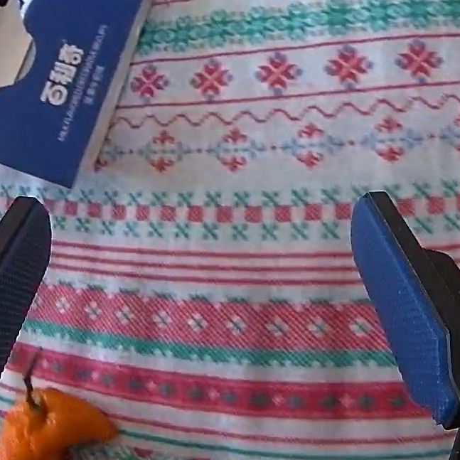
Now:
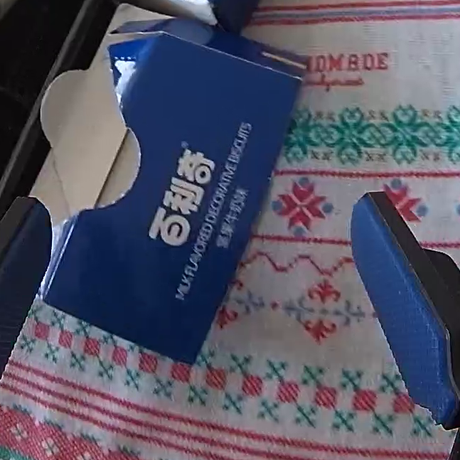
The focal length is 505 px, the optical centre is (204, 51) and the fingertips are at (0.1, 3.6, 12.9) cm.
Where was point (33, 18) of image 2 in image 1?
out of view
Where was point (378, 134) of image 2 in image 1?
[200, 30]
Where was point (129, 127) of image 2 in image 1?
[30, 36]
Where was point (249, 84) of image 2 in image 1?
[109, 2]
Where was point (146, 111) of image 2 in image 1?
[40, 23]
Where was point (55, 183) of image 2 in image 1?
out of view
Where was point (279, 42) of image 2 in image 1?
out of view
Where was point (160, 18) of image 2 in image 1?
out of view
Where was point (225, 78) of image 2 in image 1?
out of view
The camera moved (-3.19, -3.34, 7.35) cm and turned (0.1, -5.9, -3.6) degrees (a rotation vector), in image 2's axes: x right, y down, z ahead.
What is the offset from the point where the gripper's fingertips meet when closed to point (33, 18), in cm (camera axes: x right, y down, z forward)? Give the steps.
Match in image 1: out of view, so can't triangulate
Estimated depth ≈ 17.8 cm
Right of the camera ≈ -6.3 cm
Down from the camera ≈ -1.2 cm
From the fingertips = (right, down, depth) - fingertips = (-6.3, -1.2, 17.8) - (0.1, 3.6, 12.9) = (-6.4, -4.8, 4.9) cm
Between the fingers? no
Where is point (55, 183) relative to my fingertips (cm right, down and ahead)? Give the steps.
Match in image 1: out of view, so can't triangulate
Estimated depth ≈ 13.5 cm
Right of the camera ≈ -4.2 cm
Down from the camera ≈ 3.7 cm
From the fingertips = (right, down, depth) - fingertips = (-4.2, 3.7, 13.5) - (0.1, 3.6, 12.9) = (-4.3, 0.1, 0.6) cm
Between the fingers? maybe
